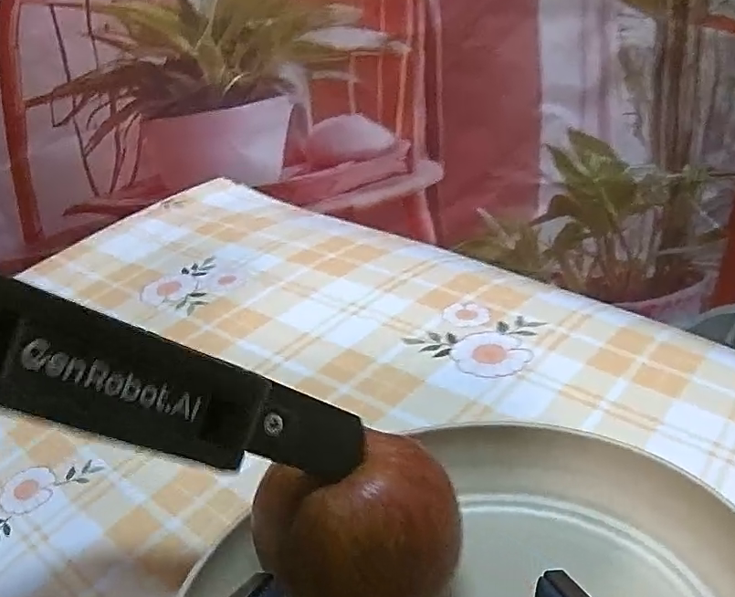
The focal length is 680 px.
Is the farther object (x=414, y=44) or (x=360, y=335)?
(x=414, y=44)

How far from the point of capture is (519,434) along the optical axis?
0.241 m

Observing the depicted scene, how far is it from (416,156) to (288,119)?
0.456ft

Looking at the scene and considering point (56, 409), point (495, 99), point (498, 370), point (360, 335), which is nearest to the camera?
point (56, 409)

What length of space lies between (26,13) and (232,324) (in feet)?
1.266

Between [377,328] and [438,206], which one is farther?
[438,206]

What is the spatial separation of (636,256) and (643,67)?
0.237 metres

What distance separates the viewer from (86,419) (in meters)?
0.101

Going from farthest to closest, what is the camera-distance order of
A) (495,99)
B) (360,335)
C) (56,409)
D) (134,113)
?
(495,99), (134,113), (360,335), (56,409)

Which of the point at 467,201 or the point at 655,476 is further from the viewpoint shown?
the point at 467,201

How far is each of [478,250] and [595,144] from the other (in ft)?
0.594

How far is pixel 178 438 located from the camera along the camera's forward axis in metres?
0.114

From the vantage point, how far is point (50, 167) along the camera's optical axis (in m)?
0.596

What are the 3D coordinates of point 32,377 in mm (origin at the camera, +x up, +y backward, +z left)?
(-10, -92, 50)

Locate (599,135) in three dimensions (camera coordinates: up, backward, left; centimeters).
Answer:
(19.0, -71.9, -25.3)

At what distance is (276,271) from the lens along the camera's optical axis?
43.2cm

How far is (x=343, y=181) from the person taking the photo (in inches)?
26.67

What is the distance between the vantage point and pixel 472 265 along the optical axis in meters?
0.432

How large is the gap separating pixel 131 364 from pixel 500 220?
0.676 meters

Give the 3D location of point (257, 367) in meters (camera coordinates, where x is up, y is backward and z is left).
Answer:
(-0.034, -0.342, 0.056)

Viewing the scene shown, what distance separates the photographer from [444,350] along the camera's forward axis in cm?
33.9

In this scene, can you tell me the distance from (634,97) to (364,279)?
46.9cm

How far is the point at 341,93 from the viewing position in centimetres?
63.7
